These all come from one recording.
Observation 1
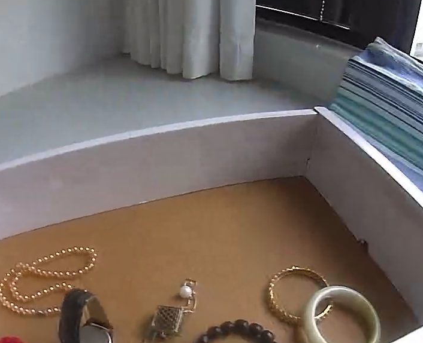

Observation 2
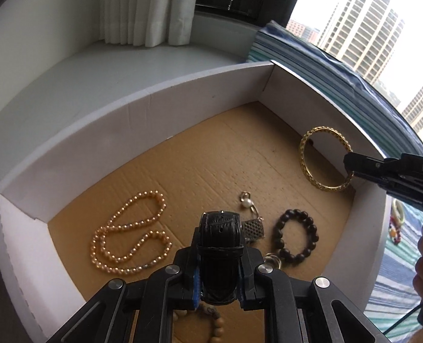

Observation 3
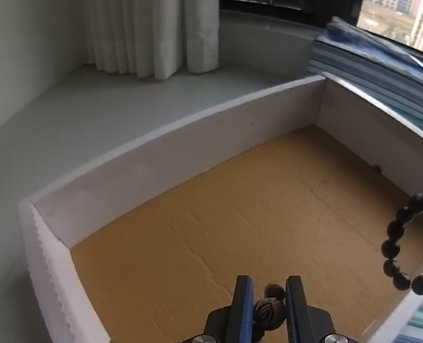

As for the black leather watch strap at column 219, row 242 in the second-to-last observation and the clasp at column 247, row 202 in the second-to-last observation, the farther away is the clasp.
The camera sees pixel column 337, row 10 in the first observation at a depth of 75 cm.
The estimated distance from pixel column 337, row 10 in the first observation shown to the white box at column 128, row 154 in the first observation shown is 63 cm.
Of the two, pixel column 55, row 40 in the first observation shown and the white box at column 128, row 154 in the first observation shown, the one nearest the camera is the white box at column 128, row 154 in the first observation shown.
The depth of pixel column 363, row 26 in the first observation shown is 71 cm.
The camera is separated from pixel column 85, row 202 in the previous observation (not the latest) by 20 cm.
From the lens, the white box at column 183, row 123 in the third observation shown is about 36 cm away.
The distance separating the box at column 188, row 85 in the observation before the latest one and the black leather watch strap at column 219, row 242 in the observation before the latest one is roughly 20 cm.
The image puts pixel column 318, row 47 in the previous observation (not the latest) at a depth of 49 cm.
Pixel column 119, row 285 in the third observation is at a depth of 30 cm.
